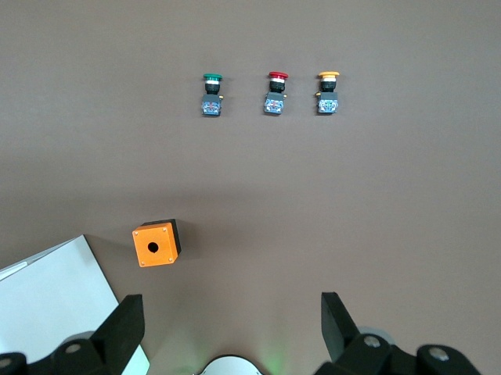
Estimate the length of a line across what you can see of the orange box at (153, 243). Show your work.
Real size ≈ 8.7 cm
Edges: (135, 247), (178, 239)
Size in pixels = sqrt((178 - 135)^2 + (247 - 239)^2) = 44 px
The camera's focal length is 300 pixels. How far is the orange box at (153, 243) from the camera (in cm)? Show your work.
Distance = focal length * real size / size in pixels = 300 * 8.7 / 44 = 59.3 cm
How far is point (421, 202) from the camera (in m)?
0.645
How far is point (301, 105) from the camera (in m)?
0.617
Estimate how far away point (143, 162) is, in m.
0.645
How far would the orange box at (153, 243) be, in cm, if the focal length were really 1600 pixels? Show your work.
Distance = focal length * real size / size in pixels = 1600 * 8.7 / 44 = 316.4 cm
